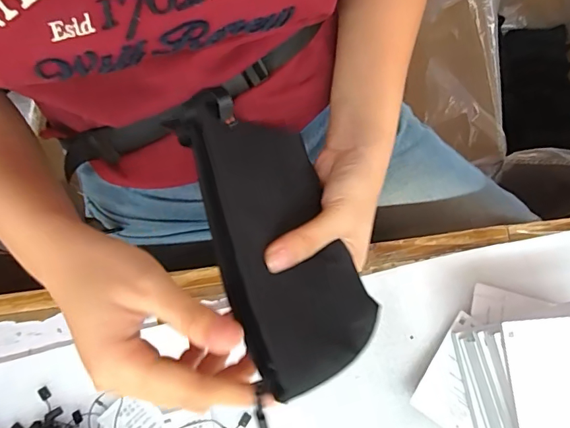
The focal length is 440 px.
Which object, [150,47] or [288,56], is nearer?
[150,47]

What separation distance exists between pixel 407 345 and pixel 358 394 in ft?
0.20

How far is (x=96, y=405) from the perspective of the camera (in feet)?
1.23

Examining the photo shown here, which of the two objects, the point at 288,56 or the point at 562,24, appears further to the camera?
the point at 562,24

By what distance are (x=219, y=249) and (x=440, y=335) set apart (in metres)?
0.23

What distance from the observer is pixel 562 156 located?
0.56 meters

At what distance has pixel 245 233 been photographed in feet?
0.83

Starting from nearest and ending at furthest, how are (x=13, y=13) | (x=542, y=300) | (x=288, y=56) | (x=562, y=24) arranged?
(x=13, y=13), (x=288, y=56), (x=542, y=300), (x=562, y=24)

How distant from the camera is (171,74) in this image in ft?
0.95

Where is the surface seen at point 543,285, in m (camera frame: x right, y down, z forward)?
(0.232, 0.064, 0.374)

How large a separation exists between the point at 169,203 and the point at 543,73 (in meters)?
1.19

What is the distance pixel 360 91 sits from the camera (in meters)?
0.34

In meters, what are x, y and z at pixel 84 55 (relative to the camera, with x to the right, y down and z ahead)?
(-0.112, -0.089, 0.256)

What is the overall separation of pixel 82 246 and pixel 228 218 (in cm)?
7.7

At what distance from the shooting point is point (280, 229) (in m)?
0.27

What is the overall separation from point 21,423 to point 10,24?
313 mm

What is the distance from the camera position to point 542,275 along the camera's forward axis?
378 mm

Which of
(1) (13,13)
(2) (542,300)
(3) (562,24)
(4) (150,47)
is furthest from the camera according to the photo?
(3) (562,24)

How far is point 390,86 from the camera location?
1.079ft

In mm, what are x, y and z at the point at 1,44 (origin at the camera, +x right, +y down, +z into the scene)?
(-146, -88, 240)

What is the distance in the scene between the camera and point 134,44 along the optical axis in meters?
0.26

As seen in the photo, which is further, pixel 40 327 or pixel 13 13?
pixel 40 327

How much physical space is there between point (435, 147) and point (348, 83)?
7.33 inches
